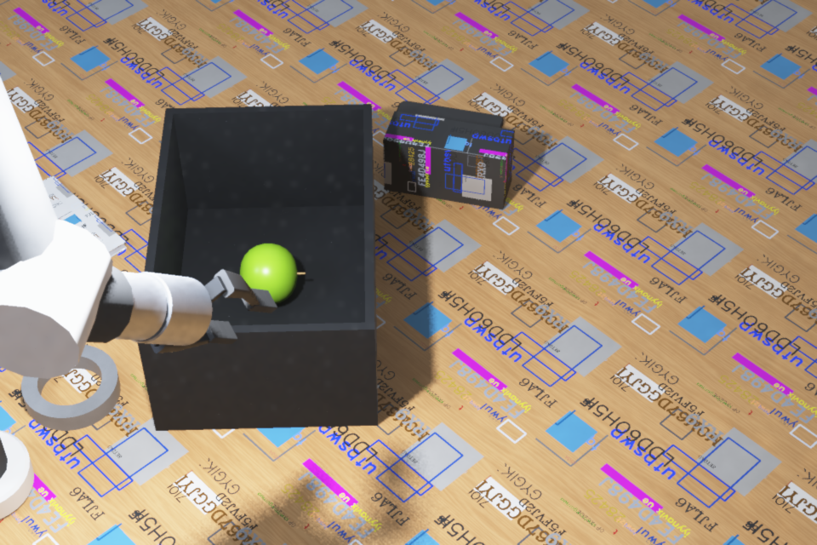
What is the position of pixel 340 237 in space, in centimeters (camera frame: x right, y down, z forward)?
(-8.9, -4.6, 197.6)

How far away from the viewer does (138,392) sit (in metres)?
1.801

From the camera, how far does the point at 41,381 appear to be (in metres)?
1.798

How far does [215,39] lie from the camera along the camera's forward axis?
2.273 meters

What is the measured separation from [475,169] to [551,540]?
539mm

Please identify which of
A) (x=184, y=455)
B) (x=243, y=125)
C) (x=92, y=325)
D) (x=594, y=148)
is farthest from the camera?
(x=594, y=148)

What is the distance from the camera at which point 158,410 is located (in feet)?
5.686

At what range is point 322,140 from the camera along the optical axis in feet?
6.341

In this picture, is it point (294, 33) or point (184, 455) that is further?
point (294, 33)

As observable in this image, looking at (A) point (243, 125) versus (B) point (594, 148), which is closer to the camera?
(A) point (243, 125)

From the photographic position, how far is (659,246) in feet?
6.446

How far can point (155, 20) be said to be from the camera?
2.307m

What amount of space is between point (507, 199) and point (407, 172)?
14.1cm

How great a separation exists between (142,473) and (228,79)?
0.708m

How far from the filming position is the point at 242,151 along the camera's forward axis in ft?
6.371

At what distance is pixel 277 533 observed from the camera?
166.2 centimetres

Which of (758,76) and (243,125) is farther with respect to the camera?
(758,76)

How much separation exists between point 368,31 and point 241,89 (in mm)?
227

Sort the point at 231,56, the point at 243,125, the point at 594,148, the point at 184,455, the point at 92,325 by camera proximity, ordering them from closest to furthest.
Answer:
the point at 92,325, the point at 184,455, the point at 243,125, the point at 594,148, the point at 231,56

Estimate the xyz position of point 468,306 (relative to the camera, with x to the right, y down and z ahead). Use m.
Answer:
(0.075, 0.042, 1.894)

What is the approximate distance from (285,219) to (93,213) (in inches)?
10.04

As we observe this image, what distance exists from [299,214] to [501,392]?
398 mm

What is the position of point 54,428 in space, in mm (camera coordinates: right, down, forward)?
(-414, 183, 1762)
